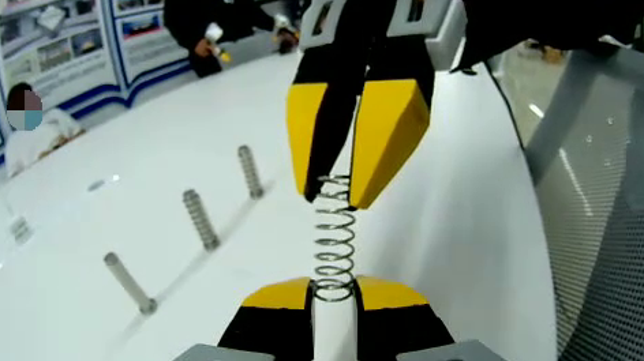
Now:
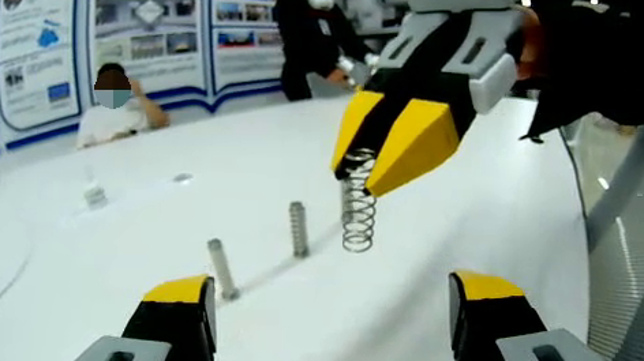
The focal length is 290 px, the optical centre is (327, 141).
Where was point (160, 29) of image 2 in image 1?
[63, 33]
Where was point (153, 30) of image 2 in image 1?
[57, 36]
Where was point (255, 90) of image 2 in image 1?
[166, 74]
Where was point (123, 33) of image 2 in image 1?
[29, 46]
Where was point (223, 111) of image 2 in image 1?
[137, 102]
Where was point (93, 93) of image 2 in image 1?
[9, 119]
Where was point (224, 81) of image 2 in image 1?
[135, 71]
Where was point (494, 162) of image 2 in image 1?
hidden
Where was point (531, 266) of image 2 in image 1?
[473, 211]
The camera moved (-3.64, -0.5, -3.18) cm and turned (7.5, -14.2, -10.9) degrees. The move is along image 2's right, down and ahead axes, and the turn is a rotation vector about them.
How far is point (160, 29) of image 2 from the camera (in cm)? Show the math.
In image 1: (63, 33)
Lens distortion: too large to triangulate
Depth by eye: about 181.0 cm
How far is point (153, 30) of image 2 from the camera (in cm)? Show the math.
In image 1: (57, 36)
Lens distortion: too large to triangulate
Depth by eye: about 177.4 cm
